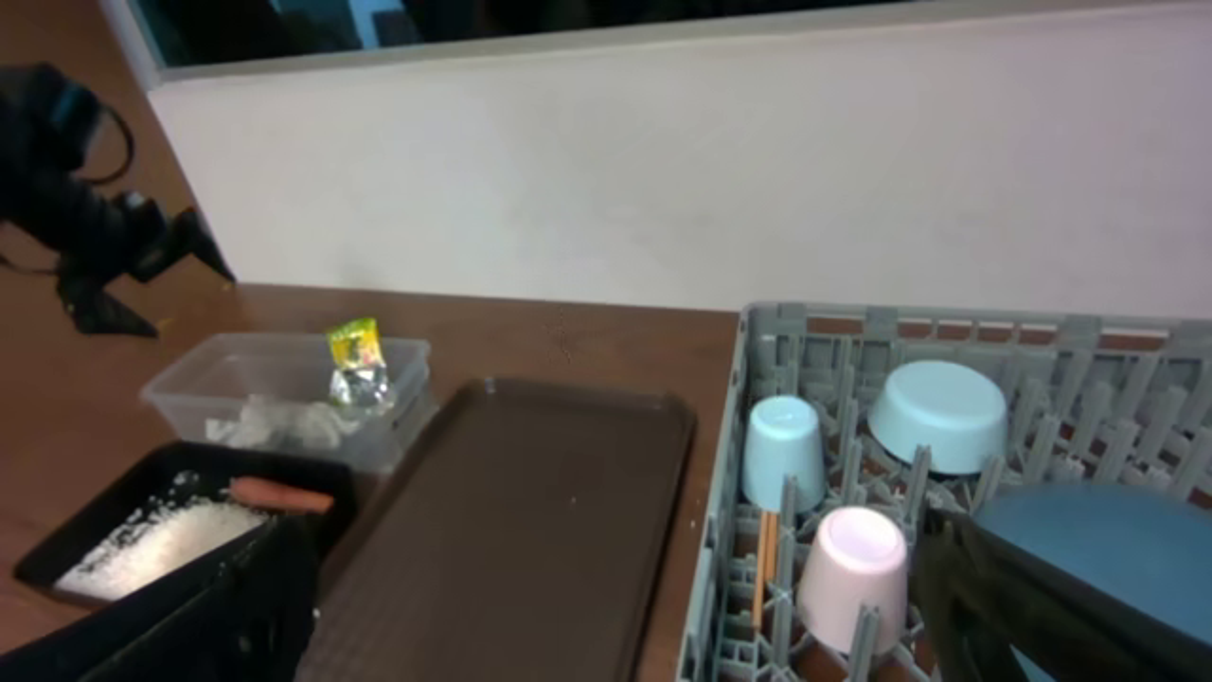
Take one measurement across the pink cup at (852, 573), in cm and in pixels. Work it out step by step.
Physical span ≈ 8.5 cm
Opposite edges: (852, 506), (852, 635)
Span in pixels = 635 - 506 = 129 px
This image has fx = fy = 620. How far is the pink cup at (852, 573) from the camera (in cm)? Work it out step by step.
Depth = focal length * physical span / span in pixels = 620 * 8.5 / 129 = 40.9 cm
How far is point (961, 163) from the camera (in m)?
0.690
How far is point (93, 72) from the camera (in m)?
0.926
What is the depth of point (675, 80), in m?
0.740
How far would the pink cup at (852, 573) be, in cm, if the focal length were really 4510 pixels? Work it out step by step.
Depth = focal length * physical span / span in pixels = 4510 * 8.5 / 129 = 297.2 cm
